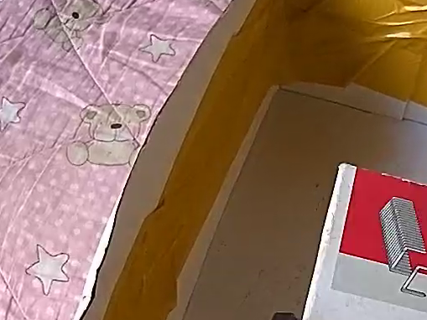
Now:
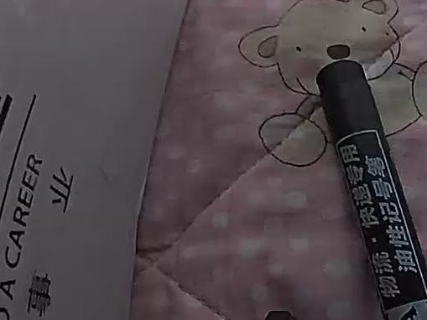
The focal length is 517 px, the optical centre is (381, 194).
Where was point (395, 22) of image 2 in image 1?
out of view
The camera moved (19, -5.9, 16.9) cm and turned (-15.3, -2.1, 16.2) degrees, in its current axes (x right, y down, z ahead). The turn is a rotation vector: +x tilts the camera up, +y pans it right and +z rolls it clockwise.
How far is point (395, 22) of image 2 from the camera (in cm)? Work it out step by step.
In image 1: out of view, so can't triangulate
Depth ≈ 15.8 cm
